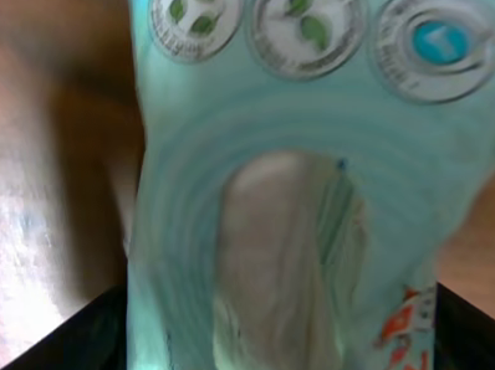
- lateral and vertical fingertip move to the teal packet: 2 cm right and 6 cm up
